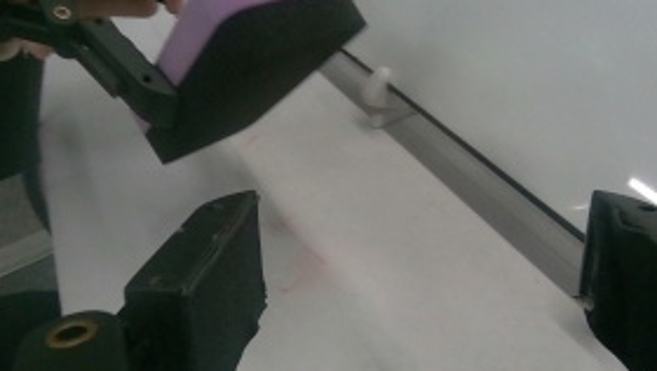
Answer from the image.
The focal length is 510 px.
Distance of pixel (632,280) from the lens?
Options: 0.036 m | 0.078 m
0.078 m
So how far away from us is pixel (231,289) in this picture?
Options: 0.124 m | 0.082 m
0.082 m
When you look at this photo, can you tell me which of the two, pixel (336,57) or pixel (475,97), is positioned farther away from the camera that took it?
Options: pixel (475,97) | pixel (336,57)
pixel (336,57)
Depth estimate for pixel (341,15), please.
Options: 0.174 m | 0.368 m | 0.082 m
0.174 m
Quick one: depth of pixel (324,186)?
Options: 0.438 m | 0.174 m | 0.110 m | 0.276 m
0.276 m
